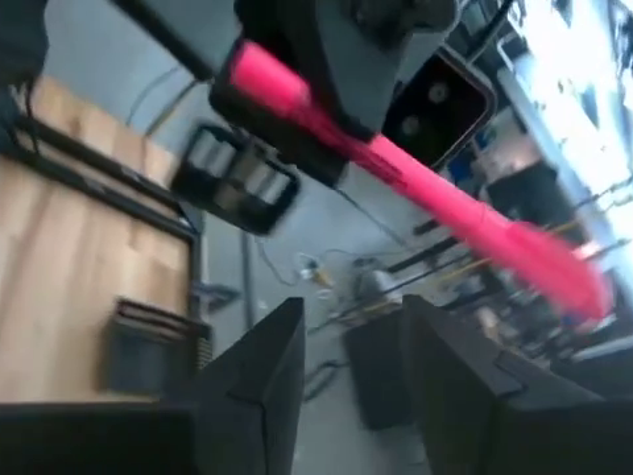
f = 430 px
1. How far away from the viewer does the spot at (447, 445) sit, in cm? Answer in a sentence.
In camera coordinates, the spot at (447, 445) has a depth of 7.8 centimeters.
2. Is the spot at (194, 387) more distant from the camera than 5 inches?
No
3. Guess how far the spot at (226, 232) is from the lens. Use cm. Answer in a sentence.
In this image, the depth of the spot at (226, 232) is roughly 232.8 centimeters.
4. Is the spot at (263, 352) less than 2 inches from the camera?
No
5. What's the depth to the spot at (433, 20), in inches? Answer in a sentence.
Along the camera's viewing axis, the spot at (433, 20) is 5.4 inches out.
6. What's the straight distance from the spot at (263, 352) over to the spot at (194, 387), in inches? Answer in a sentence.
The segment joining the spot at (263, 352) and the spot at (194, 387) has a length of 0.6 inches.
